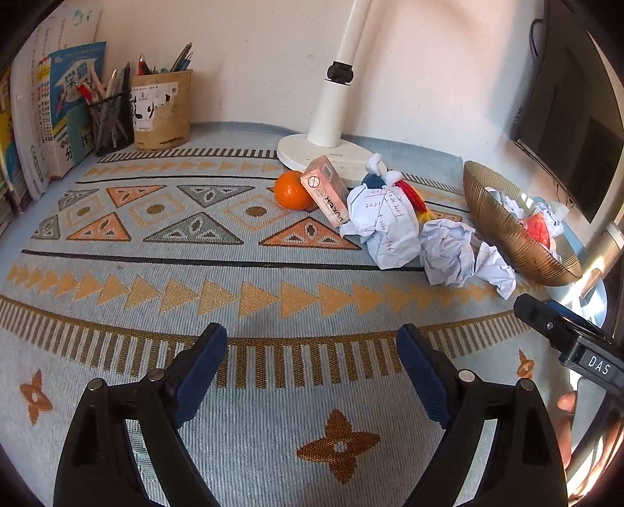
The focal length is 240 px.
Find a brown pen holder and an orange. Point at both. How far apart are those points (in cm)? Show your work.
Brown pen holder: pixel (161, 97), depth ≈ 21.7 cm
Orange: pixel (291, 194), depth ≈ 20.5 cm
Difference in the image plane ≈ 23.9 cm
Depth difference = 21.7 - 20.5 = 1.2 cm
Distance = √(difference in the image plane² + depth difference²) = √(23.9² + 1.2²) = 23.9 cm
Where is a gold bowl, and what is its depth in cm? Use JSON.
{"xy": [499, 227], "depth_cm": 21.5}
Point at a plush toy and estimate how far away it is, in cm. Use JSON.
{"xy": [373, 180], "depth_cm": 20.2}
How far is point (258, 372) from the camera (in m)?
0.119
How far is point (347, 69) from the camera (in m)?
0.245
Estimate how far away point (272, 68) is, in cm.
28.4
